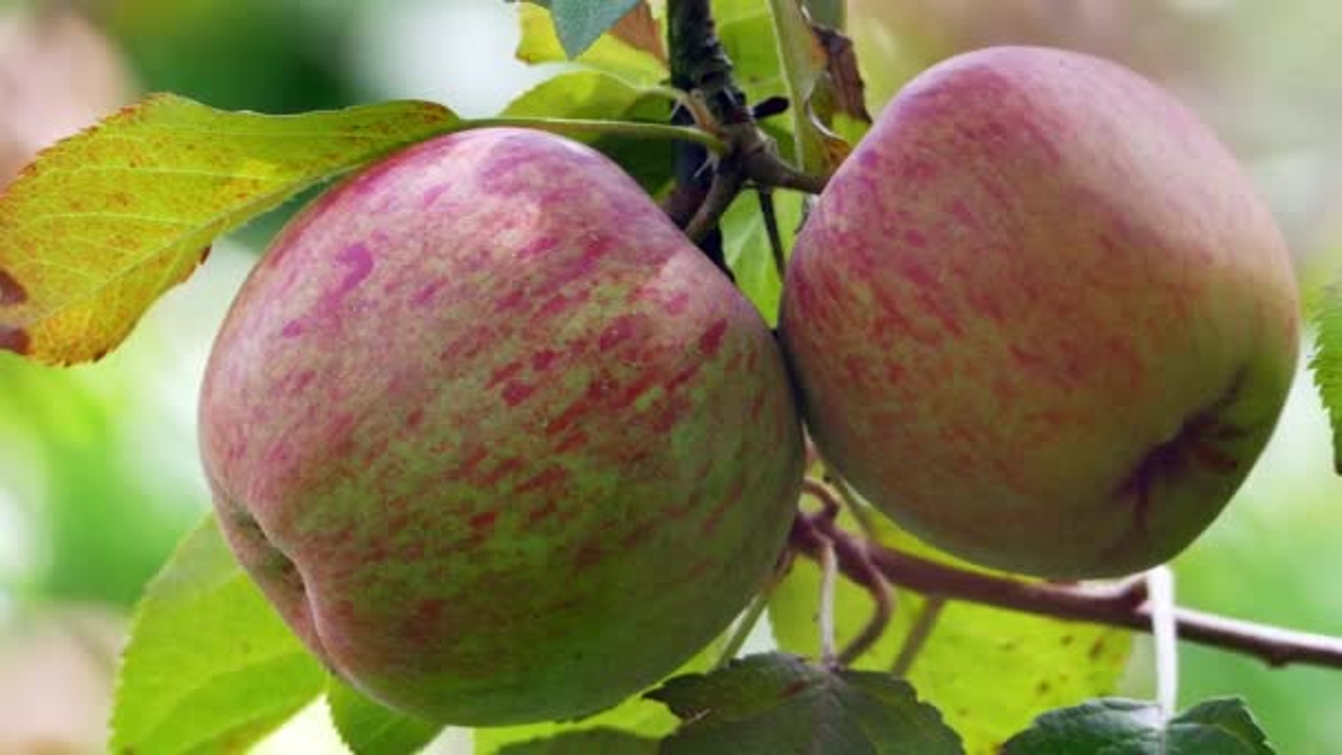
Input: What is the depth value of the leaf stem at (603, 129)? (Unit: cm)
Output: Its depth is about 39 centimeters.
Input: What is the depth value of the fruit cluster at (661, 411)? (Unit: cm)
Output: Its depth is about 34 centimeters.
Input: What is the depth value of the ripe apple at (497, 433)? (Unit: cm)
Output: Its depth is about 33 centimeters.
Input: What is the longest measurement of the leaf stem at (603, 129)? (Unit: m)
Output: Somewhere around 0.04 meters.
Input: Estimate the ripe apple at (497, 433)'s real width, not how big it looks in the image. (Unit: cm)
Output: Somewhere near 7 centimeters.
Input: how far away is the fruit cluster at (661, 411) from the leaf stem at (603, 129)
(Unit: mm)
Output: Around 62 millimeters.
